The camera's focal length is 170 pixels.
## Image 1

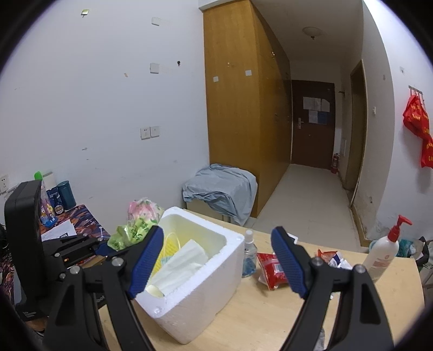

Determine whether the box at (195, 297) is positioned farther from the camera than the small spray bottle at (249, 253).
no
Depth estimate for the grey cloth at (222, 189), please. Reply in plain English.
That's 54.1 inches.
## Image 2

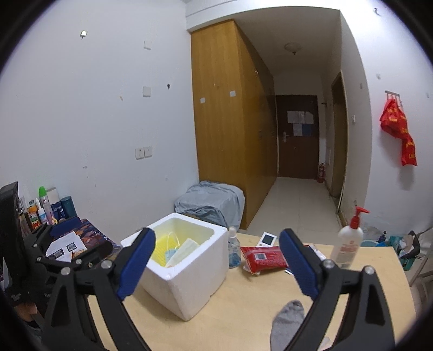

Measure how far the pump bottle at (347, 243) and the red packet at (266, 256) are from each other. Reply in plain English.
Around 8.6 inches.
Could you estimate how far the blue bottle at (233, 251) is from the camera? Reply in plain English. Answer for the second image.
I'd estimate 16.4 inches.
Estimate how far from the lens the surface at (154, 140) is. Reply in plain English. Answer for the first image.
It's roughly 46.6 inches from the lens.
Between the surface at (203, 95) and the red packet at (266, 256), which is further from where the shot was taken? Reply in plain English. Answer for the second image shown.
Probably the surface at (203, 95).
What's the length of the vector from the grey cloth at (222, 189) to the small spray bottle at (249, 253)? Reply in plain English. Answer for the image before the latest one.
That's roughly 42.0 inches.
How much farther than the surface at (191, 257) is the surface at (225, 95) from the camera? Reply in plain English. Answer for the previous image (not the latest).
Roughly 48.2 inches.
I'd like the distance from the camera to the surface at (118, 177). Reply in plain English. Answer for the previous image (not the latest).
Around 38.6 inches.
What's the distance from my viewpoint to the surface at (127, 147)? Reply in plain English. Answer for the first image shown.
I'd estimate 39.3 inches.
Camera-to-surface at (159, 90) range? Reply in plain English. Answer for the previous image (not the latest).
The surface at (159, 90) sits about 43.2 inches away.
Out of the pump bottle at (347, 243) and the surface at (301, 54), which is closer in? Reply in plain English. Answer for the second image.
The pump bottle at (347, 243) is the nearer one.
